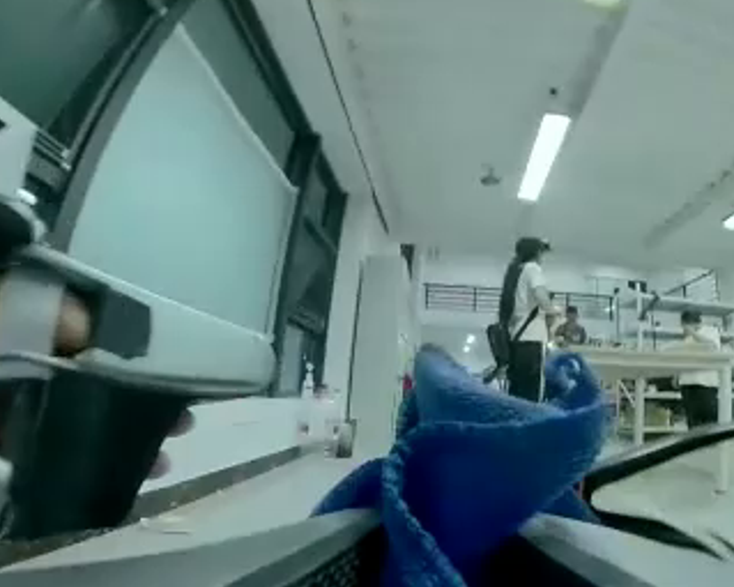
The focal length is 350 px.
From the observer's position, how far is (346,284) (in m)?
3.34

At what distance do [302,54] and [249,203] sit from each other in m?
1.03

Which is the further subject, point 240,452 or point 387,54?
point 387,54

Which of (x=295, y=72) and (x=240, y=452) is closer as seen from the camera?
(x=240, y=452)

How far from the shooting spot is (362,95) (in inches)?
107.09

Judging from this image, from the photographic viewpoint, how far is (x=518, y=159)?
3.06m

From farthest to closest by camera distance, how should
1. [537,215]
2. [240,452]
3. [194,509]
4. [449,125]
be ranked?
[537,215] → [449,125] → [240,452] → [194,509]

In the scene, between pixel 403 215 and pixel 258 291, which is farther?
pixel 403 215

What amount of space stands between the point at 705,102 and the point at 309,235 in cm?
335.5

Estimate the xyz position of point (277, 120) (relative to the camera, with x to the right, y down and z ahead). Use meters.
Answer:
(-0.678, -1.252, 2.505)

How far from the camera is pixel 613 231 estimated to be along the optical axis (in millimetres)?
3769

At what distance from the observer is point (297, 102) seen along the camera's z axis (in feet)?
8.39

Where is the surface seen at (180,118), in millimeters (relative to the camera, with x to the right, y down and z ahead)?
(-892, -822, 1557)

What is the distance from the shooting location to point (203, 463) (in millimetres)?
1244

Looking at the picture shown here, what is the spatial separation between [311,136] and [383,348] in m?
1.88

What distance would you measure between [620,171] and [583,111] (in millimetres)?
1064

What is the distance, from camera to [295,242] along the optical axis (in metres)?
2.62

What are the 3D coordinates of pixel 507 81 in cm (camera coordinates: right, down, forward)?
(95.6, -160.0, 227.9)

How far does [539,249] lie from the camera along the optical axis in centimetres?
188.9

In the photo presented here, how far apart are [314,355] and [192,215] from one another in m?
1.80

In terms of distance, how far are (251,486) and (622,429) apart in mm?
3833

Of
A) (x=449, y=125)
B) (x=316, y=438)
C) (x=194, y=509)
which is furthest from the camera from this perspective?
(x=449, y=125)

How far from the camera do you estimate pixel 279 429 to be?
1.88 metres
